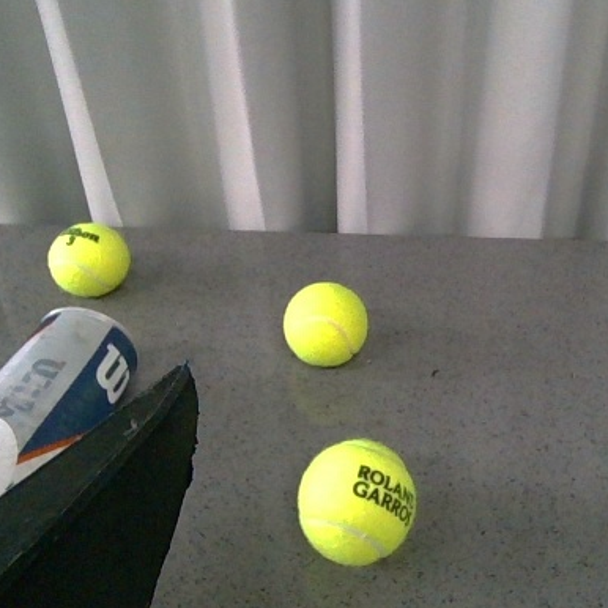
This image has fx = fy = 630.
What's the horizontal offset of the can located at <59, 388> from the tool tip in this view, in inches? Should be 8.9 inches left.
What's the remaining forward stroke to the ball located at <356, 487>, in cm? Still 15.1 centimeters.
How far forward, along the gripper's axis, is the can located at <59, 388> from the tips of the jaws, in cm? Still 22.2 centimeters.
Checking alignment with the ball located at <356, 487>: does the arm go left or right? Left.
